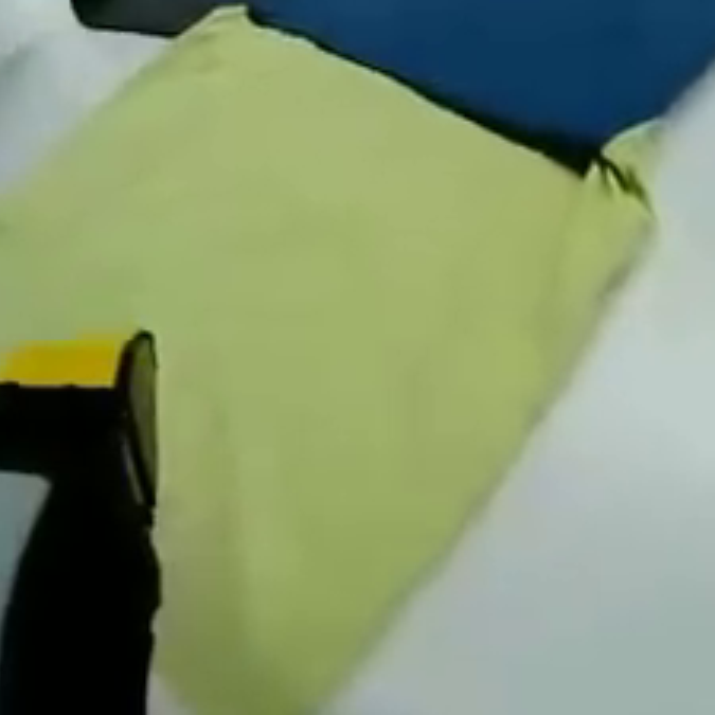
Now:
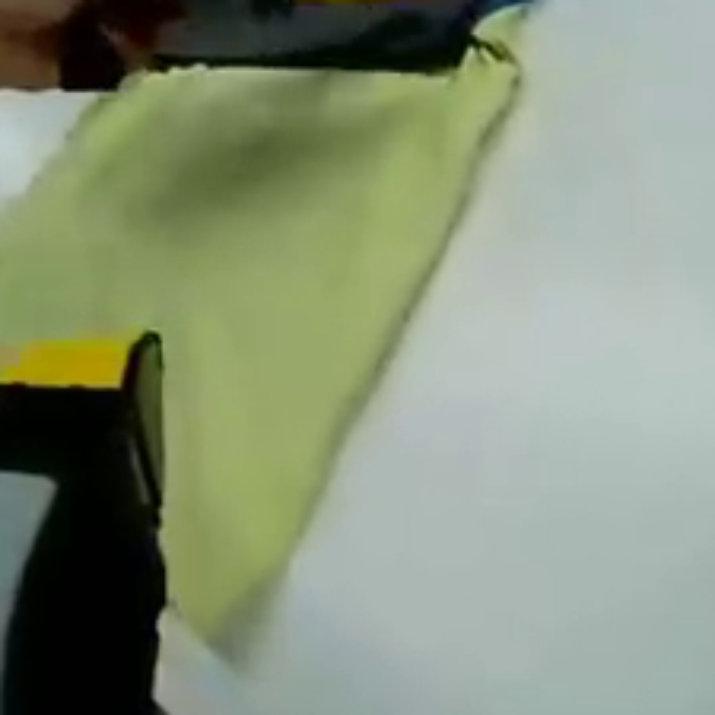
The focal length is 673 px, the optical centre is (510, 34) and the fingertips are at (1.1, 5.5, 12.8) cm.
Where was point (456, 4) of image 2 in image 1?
[582, 88]
